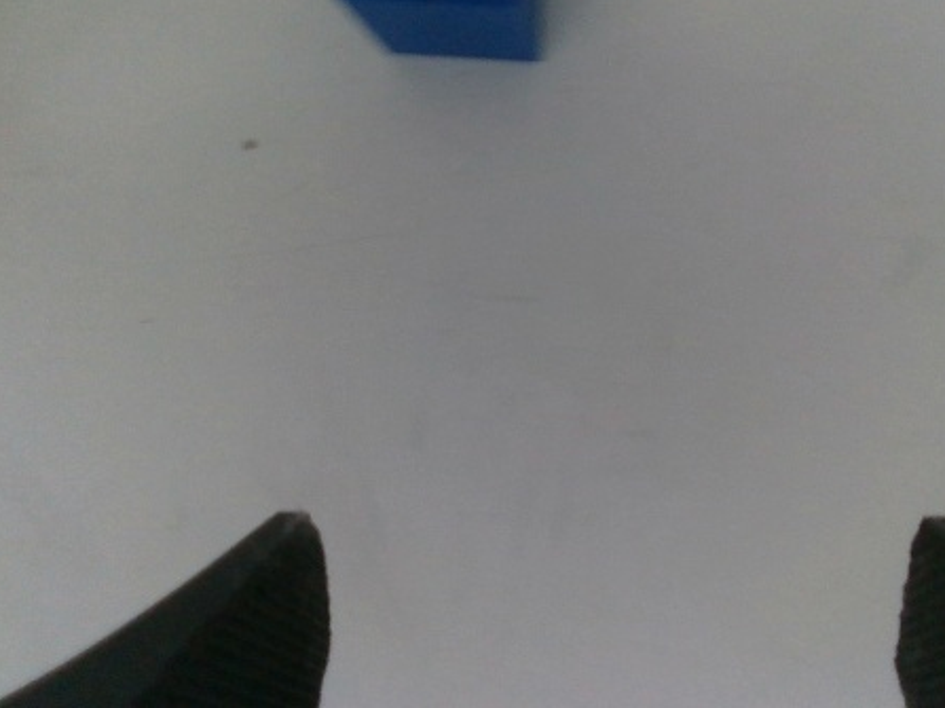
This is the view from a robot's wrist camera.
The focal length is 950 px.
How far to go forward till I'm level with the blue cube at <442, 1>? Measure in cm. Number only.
17.3
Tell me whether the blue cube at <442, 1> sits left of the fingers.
Yes
